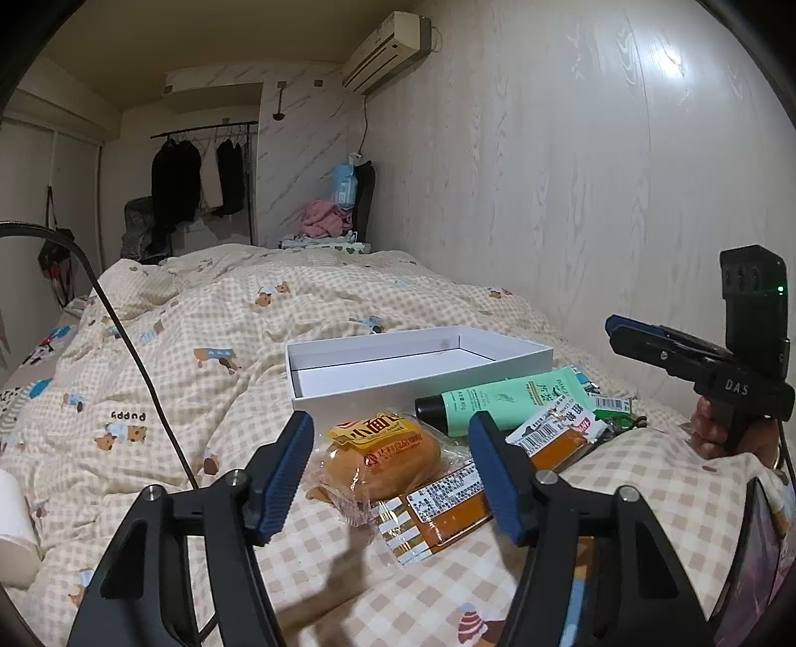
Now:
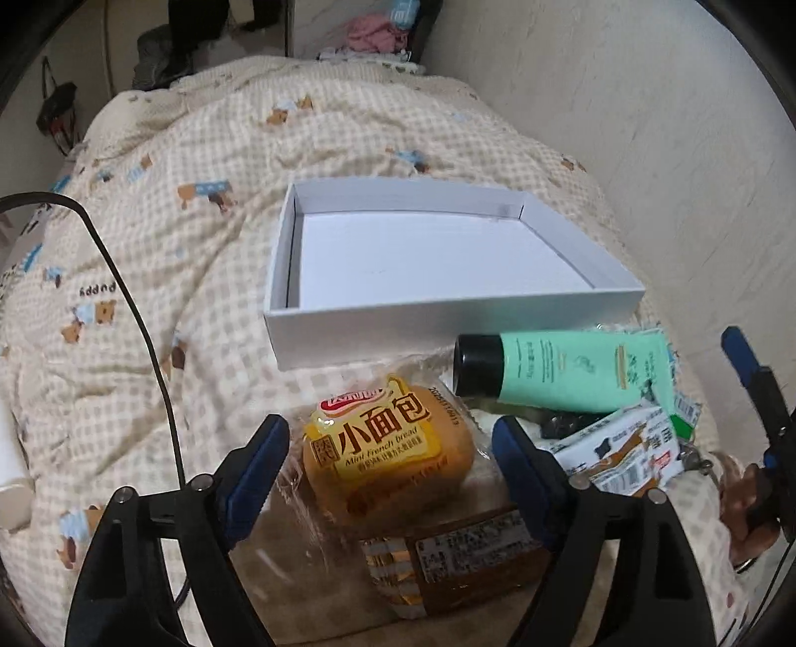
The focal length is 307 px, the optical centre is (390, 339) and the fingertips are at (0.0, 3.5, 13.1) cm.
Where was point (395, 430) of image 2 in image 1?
[386, 426]
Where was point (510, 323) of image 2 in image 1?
[448, 387]
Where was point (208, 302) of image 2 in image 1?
[234, 425]
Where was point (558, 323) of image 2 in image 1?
[482, 381]
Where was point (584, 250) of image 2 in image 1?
[506, 346]
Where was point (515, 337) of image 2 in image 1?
[450, 392]
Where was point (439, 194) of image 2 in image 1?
[395, 341]
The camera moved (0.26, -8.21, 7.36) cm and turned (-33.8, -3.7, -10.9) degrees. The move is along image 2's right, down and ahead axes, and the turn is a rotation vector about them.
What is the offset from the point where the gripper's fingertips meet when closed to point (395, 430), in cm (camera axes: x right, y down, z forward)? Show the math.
In image 1: (386, 426)
Lens distortion: small
With the camera's turn undone = (386, 426) rotated by (33.8, 3.7, 10.9) degrees = (408, 240)
Disparity in y = 240 - 430 = -190 px
Pixels from centre = 240 - 339 = -99 px
Depth = (focal length * move down - pixels from centre * move ahead) / disparity = (307 * (-8.21) - (-99) * 7.36) / (-190) = (-2520.47 - (-728.64)) / (-190) = -1791.83 / (-190) = 9.4 cm
Right of the camera = (x - centre x) * depth / focal length = (395 - 390) * 9.4 / 307 = 0.2 cm
Down from the camera = (y - centre y) * depth / focal length = (430 - 339) * 9.4 / 307 = 2.8 cm
Offset = (right, down, depth) - fingertips = (0.2, 2.8, 9.4) - (0.0, 3.5, 13.1) = (0.2, -0.7, -3.7) cm
If I closed now, would that point be between the fingertips? maybe
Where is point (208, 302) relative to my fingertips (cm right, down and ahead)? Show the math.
In image 1: (234, 425)
Lens distortion: too large to triangulate
Depth ~ 21.1 cm
Right of the camera ~ -14.4 cm
Down from the camera ~ -3.0 cm
Offset = (right, down, depth) - fingertips = (-14.4, -3.0, 21.1) - (0.0, 3.5, 13.1) = (-14.4, -6.5, 8.0) cm
If I closed now, would that point be between the fingertips? no
